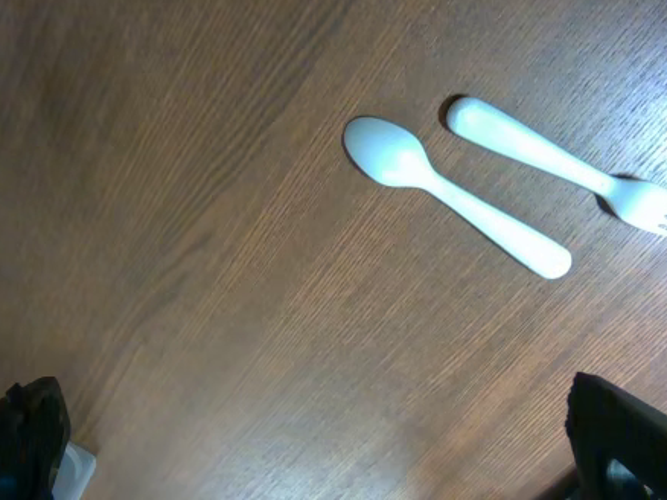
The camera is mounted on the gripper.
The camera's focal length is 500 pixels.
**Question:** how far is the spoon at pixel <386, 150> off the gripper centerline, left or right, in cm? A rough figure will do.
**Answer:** 4 right

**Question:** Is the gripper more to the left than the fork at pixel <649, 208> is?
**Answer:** yes

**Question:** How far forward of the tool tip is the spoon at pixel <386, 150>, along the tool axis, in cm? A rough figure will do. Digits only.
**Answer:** 20

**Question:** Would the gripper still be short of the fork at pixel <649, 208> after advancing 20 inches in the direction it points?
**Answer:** no

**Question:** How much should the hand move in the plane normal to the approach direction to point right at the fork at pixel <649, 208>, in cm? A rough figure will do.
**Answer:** 19 right; 4 down

